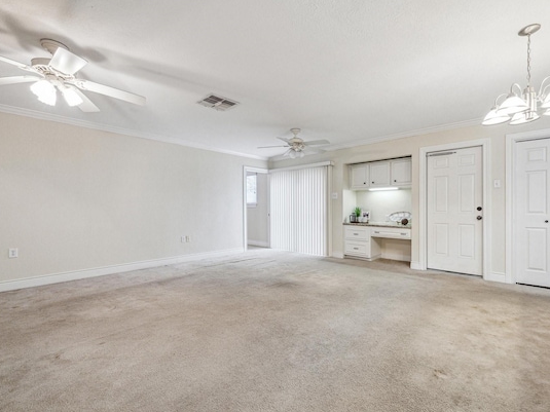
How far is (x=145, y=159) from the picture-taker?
527 centimetres

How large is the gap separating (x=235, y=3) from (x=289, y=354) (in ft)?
8.42

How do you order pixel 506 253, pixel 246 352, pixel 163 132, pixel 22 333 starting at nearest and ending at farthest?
pixel 246 352 → pixel 22 333 → pixel 506 253 → pixel 163 132

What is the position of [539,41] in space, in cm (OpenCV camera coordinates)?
(223, -139, 220)

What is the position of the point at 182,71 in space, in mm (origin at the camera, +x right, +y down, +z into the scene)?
(-943, -1387, 2879)

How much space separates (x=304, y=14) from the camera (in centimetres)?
201

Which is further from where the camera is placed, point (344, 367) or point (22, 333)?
point (22, 333)

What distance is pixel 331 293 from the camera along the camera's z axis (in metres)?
3.49

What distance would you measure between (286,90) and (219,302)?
264 cm

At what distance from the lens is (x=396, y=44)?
7.60ft

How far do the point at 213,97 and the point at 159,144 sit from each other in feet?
8.06

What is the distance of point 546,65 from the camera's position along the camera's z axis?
8.38 feet

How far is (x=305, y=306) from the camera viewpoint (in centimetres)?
304

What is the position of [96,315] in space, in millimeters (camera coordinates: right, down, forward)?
(-1858, 1151, 2947)

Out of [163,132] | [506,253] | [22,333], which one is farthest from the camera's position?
[163,132]

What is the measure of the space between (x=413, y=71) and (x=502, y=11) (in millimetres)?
888

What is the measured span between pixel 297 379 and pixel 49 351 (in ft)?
6.46

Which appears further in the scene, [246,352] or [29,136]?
[29,136]

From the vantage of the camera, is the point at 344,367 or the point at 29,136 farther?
the point at 29,136

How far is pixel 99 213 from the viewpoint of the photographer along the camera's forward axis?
186 inches

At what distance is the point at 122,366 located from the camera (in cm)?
199

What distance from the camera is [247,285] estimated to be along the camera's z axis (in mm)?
3953

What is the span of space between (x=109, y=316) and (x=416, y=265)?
4.64 m
